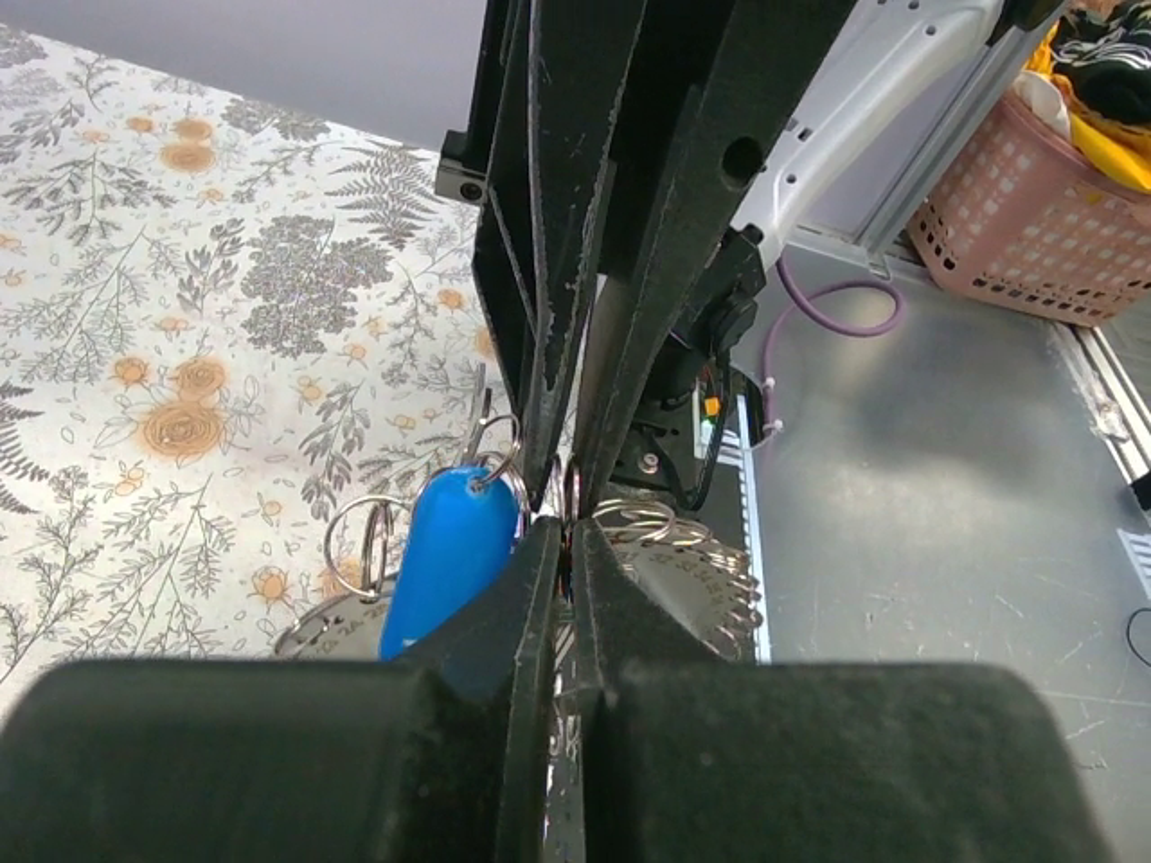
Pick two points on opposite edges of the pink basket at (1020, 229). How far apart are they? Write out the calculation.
Real span ≈ 15.9 cm
Edge pixels: (994, 302), (1092, 169)
Span in pixels = √((1092 - 994)² + (302 - 169)²) = 165 px
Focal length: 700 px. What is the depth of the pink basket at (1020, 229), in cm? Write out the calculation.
Distance from the camera = focal length × real span / span in pixels = 700 × 15.9 / 165 = 67.5 cm
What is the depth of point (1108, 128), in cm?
58.9
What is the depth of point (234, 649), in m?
0.34
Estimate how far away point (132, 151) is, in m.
0.55
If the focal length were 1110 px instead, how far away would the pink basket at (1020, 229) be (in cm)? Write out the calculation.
Distance from the camera = focal length × real span / span in pixels = 1110 × 15.9 / 165 = 107.0 cm
